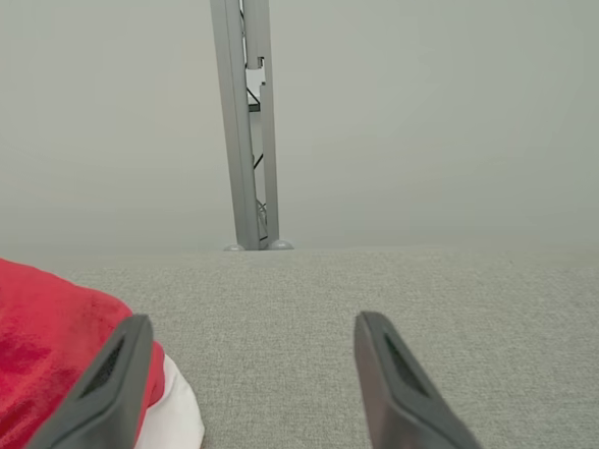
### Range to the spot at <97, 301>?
224 mm

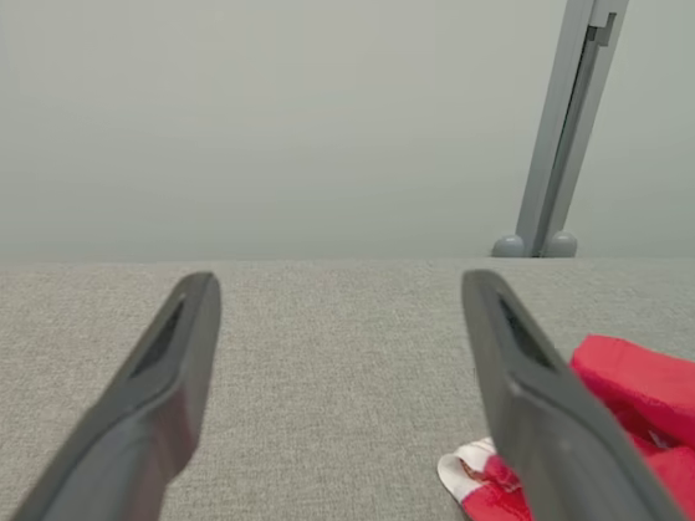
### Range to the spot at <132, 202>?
670 mm

